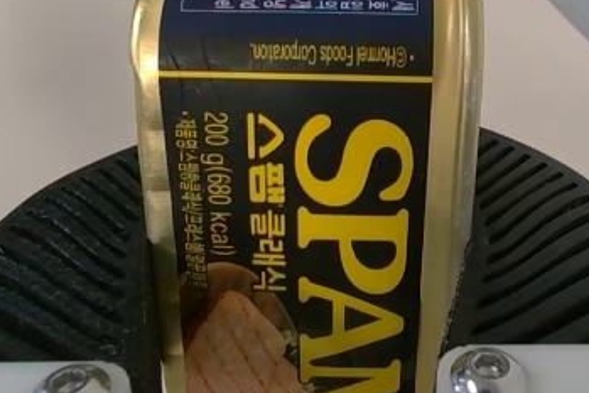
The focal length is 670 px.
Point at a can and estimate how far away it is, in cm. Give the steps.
Position in the image: (311, 81)
Edge pixels: (145, 207), (471, 207)
Span in the image = 471 − 145 = 326 px
True span ≈ 4.5 cm
Distance = focal length × true span / span in the image = 670 × 4.5 / 326 = 9.2 cm
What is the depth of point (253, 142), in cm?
8.8
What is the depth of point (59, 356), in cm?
7.3
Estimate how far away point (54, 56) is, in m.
0.41
